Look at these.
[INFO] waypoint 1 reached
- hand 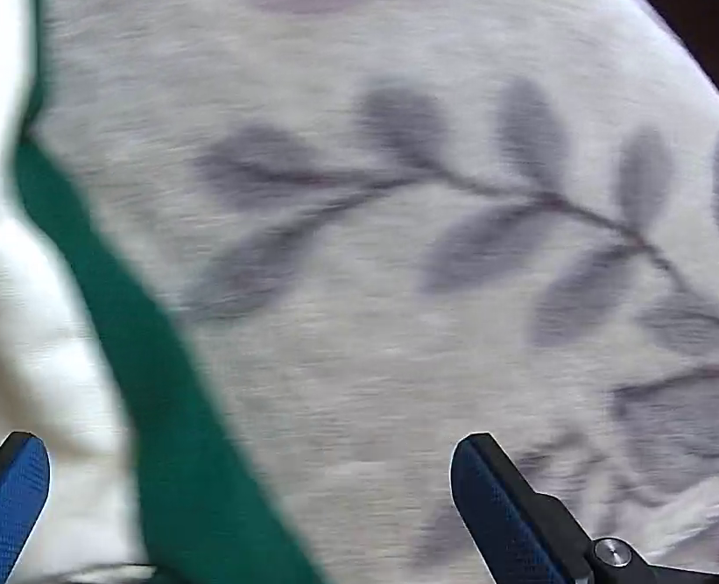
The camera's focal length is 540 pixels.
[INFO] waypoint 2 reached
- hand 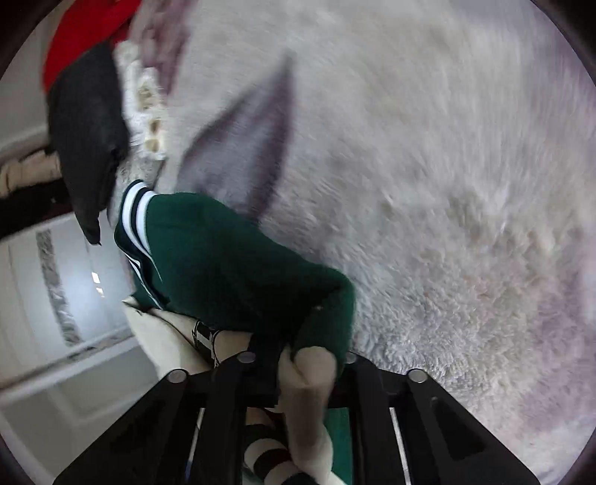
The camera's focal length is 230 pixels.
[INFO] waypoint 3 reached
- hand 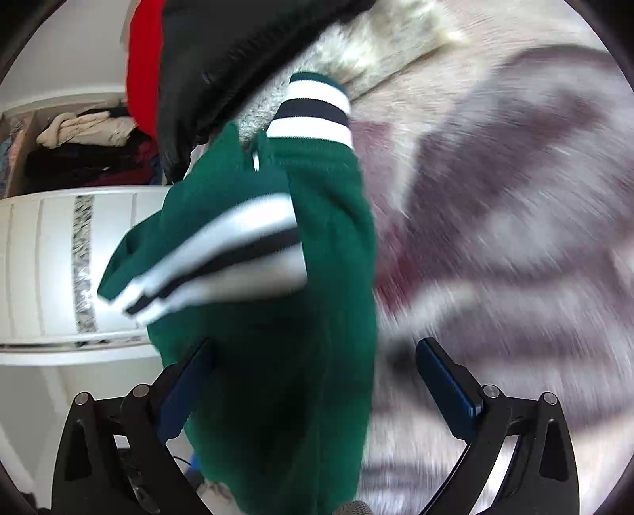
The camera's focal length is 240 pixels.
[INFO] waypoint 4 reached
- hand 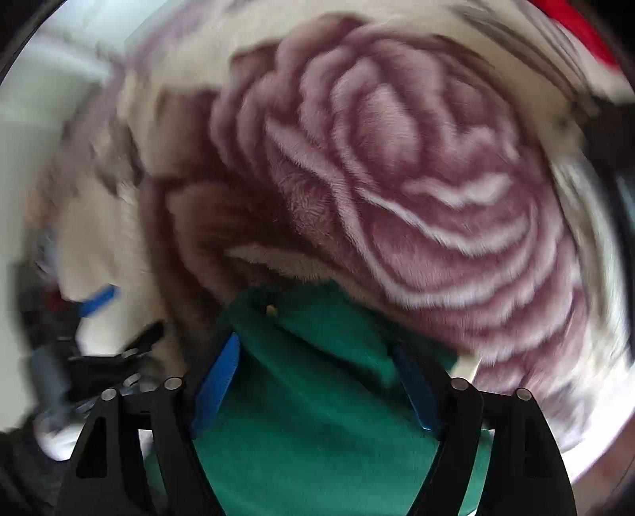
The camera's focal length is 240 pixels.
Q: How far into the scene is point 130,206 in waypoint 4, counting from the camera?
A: Approximately 122 mm.
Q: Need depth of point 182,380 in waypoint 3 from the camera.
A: Depth: 79 mm.
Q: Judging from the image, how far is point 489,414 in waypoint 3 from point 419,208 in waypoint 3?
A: The distance is about 118 mm.
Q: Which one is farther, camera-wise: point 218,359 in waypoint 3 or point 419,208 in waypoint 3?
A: Farther: point 419,208 in waypoint 3
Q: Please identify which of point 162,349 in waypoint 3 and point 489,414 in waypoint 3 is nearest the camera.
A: Should be point 489,414 in waypoint 3.
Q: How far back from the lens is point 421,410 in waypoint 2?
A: Somewhere near 52 mm.
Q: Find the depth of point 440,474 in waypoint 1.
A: Point 440,474 in waypoint 1 sits about 190 mm away.
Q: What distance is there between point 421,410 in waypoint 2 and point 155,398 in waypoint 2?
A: roughly 87 mm
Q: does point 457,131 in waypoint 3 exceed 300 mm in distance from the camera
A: no
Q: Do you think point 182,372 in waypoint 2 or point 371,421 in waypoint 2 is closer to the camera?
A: It's point 371,421 in waypoint 2.
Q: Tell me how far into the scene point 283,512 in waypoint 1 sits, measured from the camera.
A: It's roughly 186 mm from the lens.
